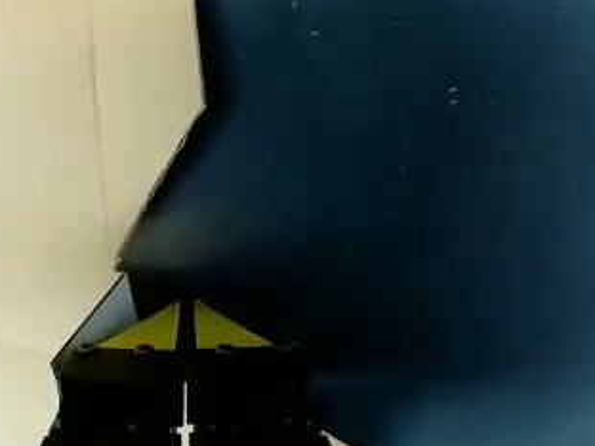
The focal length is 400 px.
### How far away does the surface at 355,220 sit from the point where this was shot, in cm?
It's about 9.9 cm away.

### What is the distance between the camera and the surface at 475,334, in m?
It's 0.100 m away.

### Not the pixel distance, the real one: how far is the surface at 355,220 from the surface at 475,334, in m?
Best guess: 0.048 m.

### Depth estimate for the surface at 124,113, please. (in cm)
Looks like 10.2 cm.

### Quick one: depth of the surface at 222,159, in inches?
It's about 4.0 in away.

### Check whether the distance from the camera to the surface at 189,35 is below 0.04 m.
no

